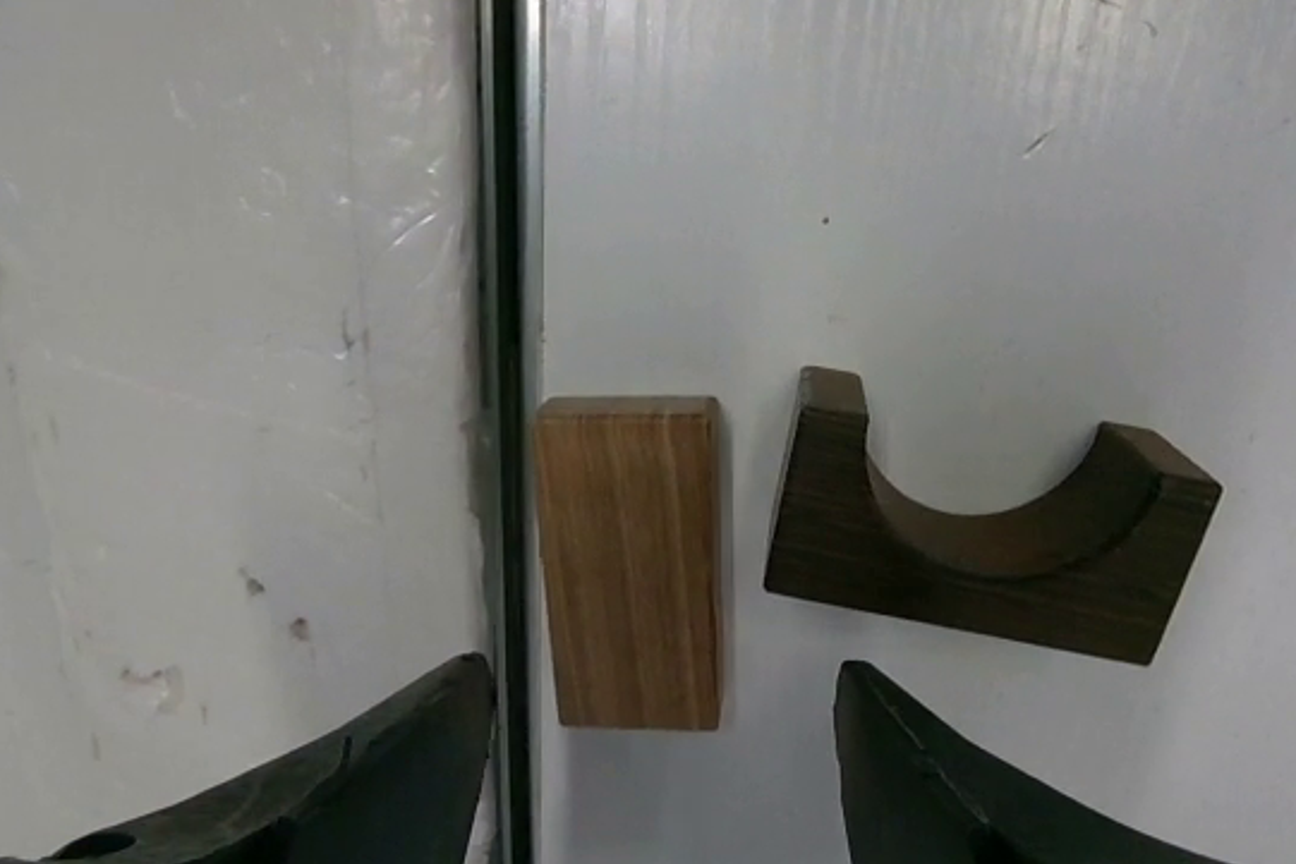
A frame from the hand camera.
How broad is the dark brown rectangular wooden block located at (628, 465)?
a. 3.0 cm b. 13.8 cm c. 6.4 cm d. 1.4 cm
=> a
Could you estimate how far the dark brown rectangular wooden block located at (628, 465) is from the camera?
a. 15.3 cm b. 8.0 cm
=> a
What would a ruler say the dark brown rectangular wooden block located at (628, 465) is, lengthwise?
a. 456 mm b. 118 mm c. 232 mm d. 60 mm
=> d
